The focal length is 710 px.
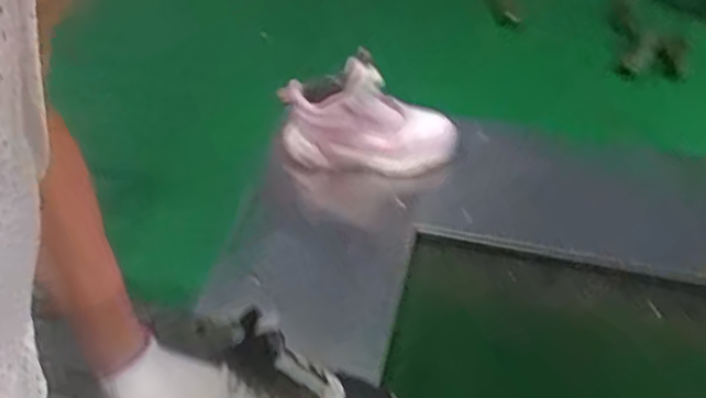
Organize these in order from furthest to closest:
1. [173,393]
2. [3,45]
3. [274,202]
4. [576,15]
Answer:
[576,15] → [274,202] → [173,393] → [3,45]

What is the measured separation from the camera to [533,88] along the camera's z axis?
7.899 ft

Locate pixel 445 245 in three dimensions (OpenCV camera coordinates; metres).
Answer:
(0.120, 0.060, 0.914)

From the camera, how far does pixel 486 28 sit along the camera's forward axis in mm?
2547

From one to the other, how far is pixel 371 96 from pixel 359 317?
291 millimetres

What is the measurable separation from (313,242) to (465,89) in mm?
1790

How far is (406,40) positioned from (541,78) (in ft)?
2.08

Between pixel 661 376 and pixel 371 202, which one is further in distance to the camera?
pixel 371 202

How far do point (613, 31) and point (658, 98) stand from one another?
0.24 metres

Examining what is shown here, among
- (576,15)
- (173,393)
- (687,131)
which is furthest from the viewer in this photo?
(576,15)

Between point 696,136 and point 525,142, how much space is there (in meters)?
0.70

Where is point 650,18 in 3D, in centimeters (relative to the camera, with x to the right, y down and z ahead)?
(86.6, -52.7, 205.9)

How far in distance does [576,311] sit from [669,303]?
0.11 metres

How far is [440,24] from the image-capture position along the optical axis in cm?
270.0

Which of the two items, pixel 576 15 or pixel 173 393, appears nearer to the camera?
pixel 173 393

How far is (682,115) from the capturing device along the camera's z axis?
2.01 metres

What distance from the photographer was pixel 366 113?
940mm

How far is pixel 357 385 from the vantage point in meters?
0.75

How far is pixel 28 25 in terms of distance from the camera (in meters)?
0.28

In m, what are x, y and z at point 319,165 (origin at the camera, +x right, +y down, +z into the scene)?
(-0.046, -0.046, 0.969)

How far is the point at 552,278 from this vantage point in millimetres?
892

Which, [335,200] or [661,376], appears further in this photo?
[335,200]

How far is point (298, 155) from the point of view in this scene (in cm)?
97.3
